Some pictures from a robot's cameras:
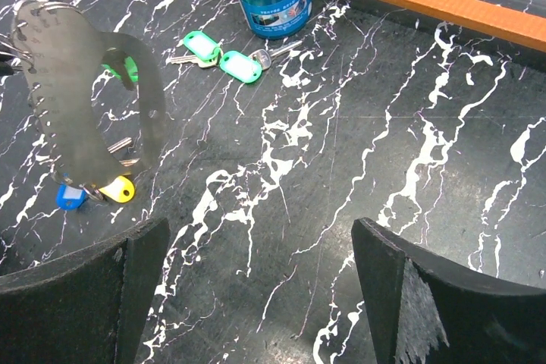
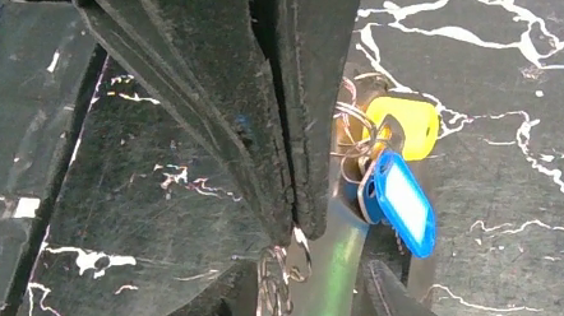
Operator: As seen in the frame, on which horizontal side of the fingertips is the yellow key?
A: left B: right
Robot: B
